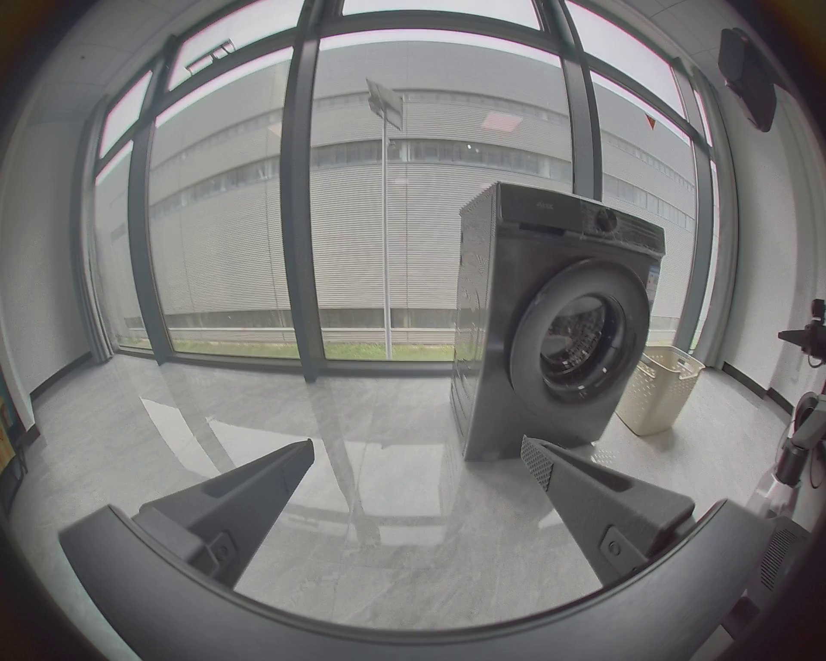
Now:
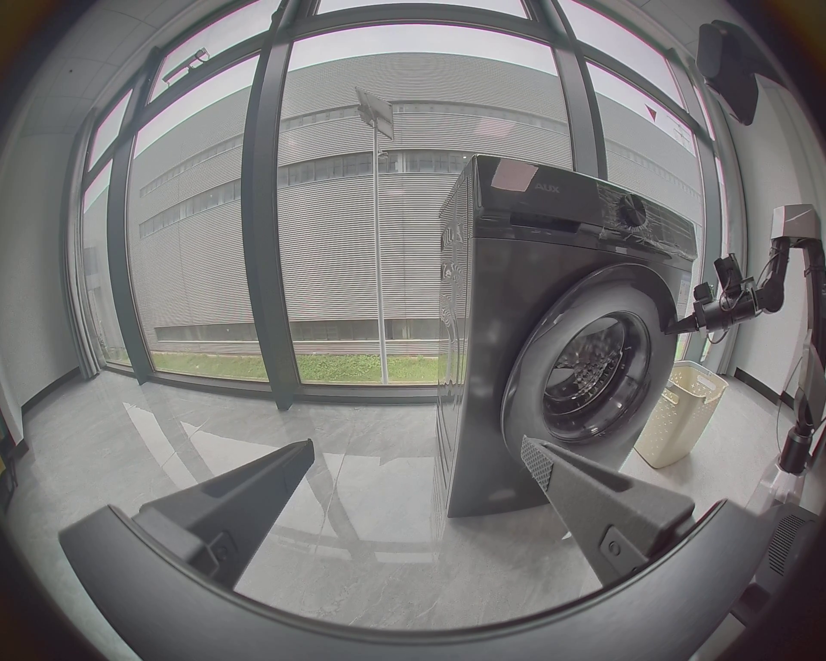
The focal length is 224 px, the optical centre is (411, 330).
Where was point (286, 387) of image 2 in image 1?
[313, 362]
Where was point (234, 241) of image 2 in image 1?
[266, 227]
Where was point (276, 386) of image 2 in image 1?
[303, 360]
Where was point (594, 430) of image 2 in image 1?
[582, 390]
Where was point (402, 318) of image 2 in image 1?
[420, 300]
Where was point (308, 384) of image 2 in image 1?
[332, 359]
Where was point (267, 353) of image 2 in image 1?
[297, 328]
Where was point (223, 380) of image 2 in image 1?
[248, 358]
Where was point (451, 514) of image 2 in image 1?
[468, 458]
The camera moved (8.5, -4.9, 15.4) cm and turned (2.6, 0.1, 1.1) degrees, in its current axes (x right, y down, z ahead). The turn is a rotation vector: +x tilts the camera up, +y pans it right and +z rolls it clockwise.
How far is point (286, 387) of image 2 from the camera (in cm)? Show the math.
Match in image 1: (313, 362)
Lens distortion: too large to triangulate
Depth by eye ≈ 101.1 cm
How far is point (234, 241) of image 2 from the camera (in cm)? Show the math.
Match in image 1: (266, 227)
Lens distortion: too large to triangulate
Depth by eye ≈ 90.1 cm
